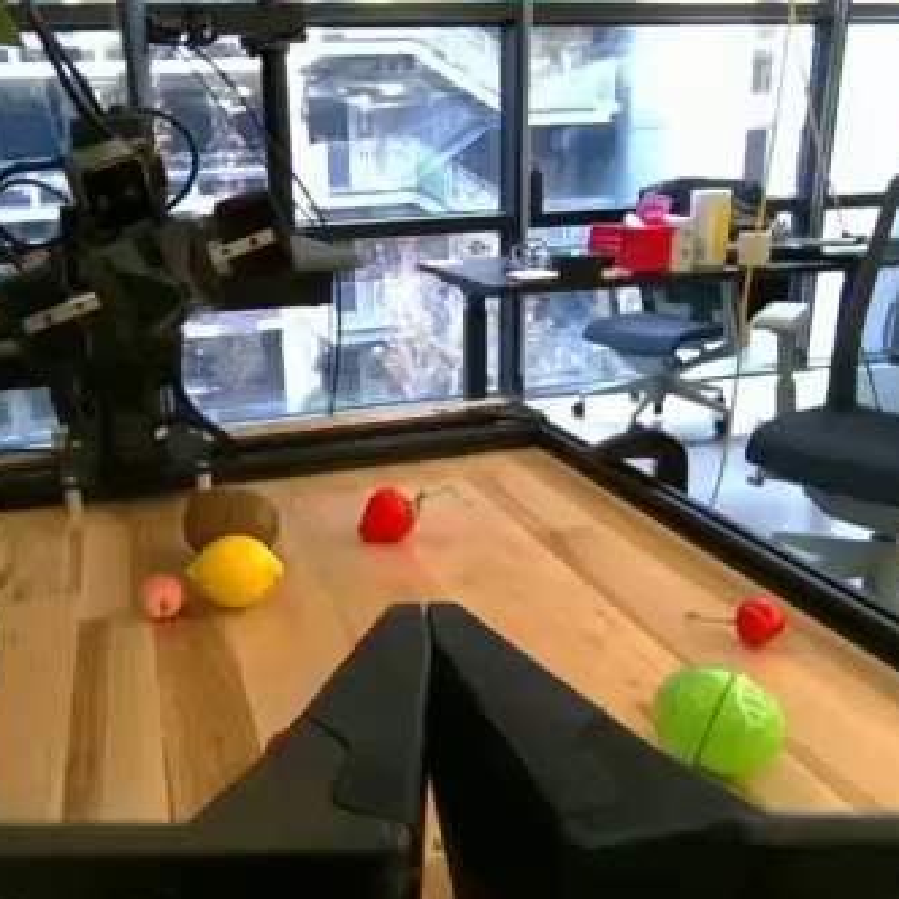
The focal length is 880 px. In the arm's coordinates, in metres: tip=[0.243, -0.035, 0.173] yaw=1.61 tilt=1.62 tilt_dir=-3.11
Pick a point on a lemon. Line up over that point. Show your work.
Lemon: pixel (234, 572)
Where the gripper would land: below the image
Gap right in the image ≈ -0.084 m
Gap up in the image ≈ 0.378 m
Image right, in the arm's axes = (cos(yaw), sin(yaw)) = (cos(1.61), sin(1.61)) = (-0.039, 0.999)
Image up, in the arm's axes = (-sin(yaw), cos(yaw)) = (-0.999, -0.039)
Move = gap right × image right + gap up × image up = -0.084 × (-0.039, 0.999) + 0.378 × (-0.999, -0.039) = (-0.374, -0.099) m
Target = tip + move = (0.243, -0.035) + (-0.374, -0.099) = (-0.131, -0.134) m
Distance to move = √((-0.374)² + (-0.099)²) = 0.387 m
Lined up before moving (within 0.02 m)? 0.387 ≥ 0.02, so no
